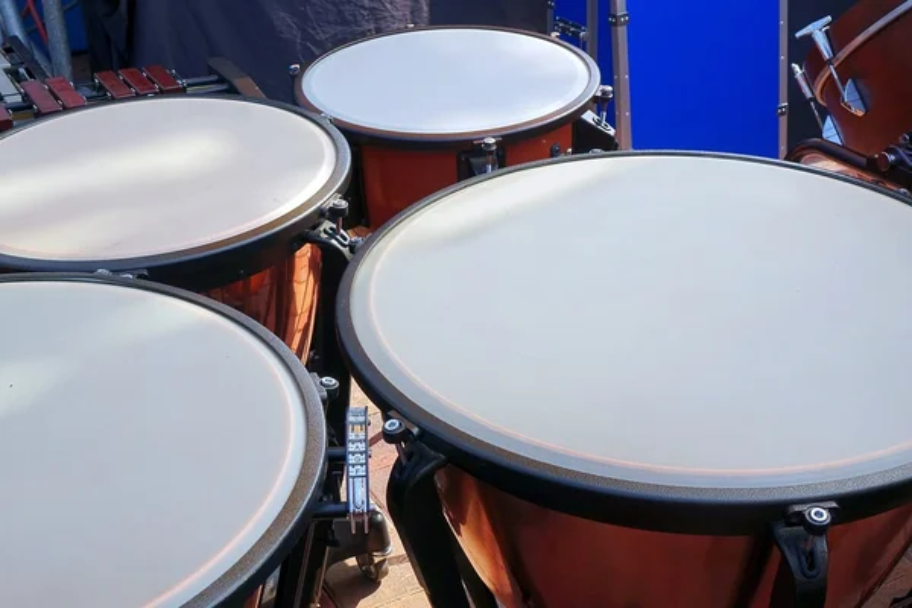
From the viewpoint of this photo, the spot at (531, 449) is 189 cm away.
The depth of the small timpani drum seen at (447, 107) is 280 cm.
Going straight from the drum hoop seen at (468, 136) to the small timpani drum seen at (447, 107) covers 18 cm.
